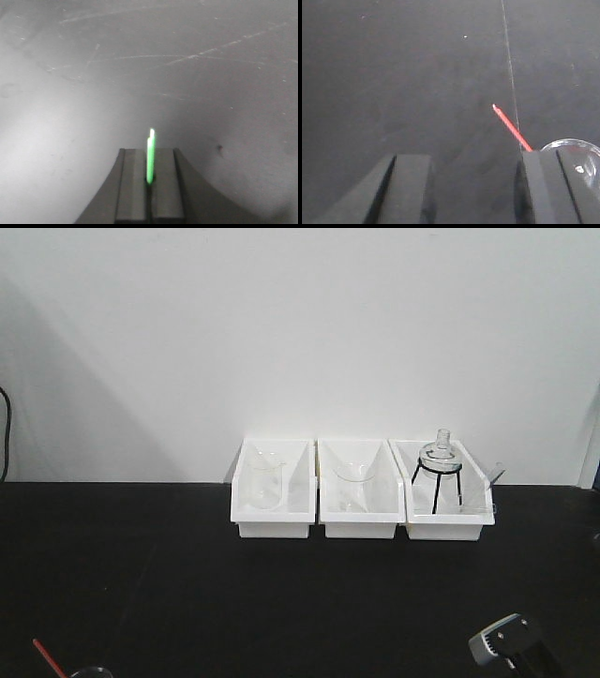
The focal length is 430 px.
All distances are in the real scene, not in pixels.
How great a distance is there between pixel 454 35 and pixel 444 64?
0.167 feet

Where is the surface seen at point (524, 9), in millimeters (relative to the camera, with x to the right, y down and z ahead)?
(92, -129, 522)

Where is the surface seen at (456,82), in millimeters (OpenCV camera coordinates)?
(5, -31, 447)

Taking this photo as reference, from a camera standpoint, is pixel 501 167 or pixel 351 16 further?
pixel 351 16

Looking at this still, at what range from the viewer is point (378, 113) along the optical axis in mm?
428

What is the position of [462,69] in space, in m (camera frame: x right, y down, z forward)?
(0.012, -0.046, 0.459)

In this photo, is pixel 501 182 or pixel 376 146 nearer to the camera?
pixel 501 182

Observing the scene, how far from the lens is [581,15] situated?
506 millimetres

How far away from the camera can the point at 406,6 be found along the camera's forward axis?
0.542 meters

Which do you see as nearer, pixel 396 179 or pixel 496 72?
pixel 396 179

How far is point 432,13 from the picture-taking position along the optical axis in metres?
0.529

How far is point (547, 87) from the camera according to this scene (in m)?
0.433

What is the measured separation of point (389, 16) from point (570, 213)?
1.547 ft

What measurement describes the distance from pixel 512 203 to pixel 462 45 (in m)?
0.202

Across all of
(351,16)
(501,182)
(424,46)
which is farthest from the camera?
(351,16)

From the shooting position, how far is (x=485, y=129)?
405 mm

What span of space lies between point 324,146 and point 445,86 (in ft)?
0.427

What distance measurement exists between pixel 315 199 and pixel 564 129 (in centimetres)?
22.7

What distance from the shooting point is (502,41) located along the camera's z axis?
1.590 feet

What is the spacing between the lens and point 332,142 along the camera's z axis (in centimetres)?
40.8

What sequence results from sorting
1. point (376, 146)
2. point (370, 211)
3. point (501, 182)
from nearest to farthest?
point (370, 211), point (501, 182), point (376, 146)

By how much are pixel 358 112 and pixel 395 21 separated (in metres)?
0.145

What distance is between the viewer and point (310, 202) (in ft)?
1.215
